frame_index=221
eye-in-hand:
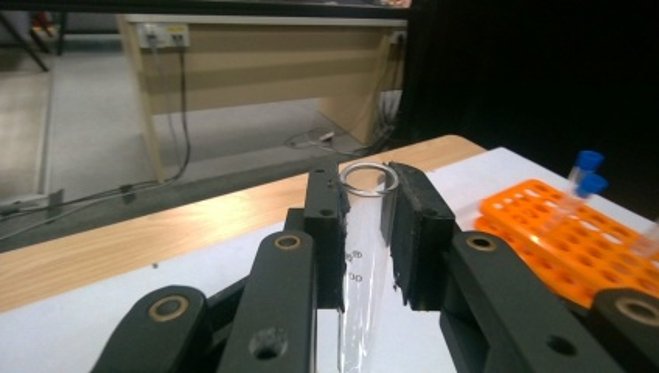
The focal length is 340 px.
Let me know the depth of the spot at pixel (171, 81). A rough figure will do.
roughly 1.3 metres
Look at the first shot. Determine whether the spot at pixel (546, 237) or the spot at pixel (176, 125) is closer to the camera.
the spot at pixel (546, 237)
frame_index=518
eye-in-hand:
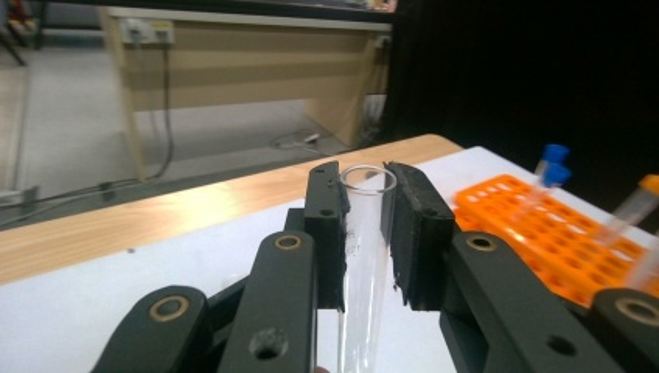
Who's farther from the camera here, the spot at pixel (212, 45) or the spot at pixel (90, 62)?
the spot at pixel (90, 62)
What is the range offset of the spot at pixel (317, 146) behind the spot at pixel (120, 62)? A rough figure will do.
roughly 0.8 metres
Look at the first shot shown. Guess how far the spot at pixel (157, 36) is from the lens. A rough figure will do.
roughly 1.2 metres
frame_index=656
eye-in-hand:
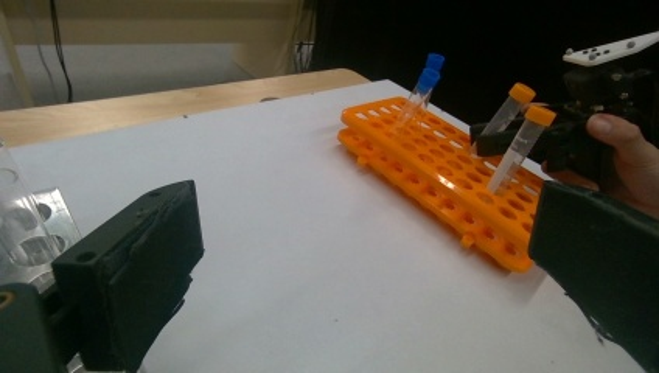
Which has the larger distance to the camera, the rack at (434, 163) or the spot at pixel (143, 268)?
the rack at (434, 163)
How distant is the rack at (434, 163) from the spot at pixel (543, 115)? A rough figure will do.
roughly 0.1 metres
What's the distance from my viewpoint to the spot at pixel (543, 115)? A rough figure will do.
roughly 0.3 metres
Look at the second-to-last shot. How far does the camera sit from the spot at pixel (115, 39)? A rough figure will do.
roughly 1.2 metres
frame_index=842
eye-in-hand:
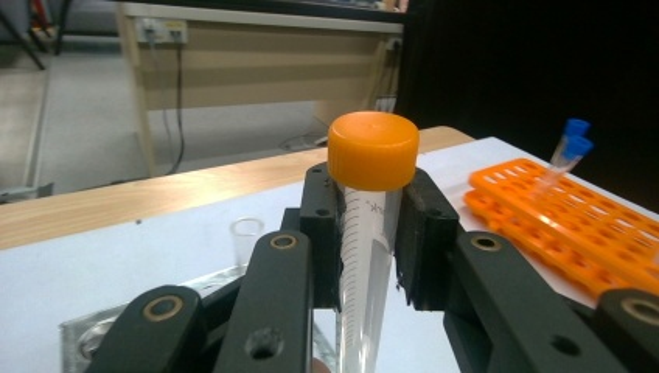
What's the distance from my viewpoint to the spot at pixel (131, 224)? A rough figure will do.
roughly 0.3 metres
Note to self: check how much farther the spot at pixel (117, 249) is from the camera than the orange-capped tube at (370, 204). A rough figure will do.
roughly 0.2 metres
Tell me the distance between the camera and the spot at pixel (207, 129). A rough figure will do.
roughly 2.0 metres
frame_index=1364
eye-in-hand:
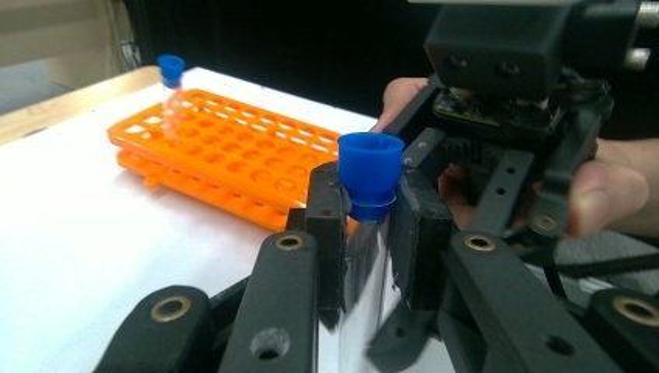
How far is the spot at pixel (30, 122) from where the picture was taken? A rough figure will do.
roughly 0.4 metres
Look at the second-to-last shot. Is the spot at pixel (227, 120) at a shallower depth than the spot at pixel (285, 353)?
no
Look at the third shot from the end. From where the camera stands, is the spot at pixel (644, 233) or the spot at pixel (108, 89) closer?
the spot at pixel (644, 233)
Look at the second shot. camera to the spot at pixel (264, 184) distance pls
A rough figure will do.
roughly 0.5 metres
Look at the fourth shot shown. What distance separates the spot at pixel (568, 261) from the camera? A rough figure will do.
roughly 0.3 metres
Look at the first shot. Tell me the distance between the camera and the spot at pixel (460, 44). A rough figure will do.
roughly 1.3 metres
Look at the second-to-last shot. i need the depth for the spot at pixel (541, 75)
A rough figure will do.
roughly 1.1 metres
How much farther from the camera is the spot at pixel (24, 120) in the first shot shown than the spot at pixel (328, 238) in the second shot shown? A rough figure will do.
1.8 metres
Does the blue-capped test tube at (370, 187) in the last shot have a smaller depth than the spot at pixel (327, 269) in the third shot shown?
yes
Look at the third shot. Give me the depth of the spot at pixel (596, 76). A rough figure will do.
roughly 0.3 metres
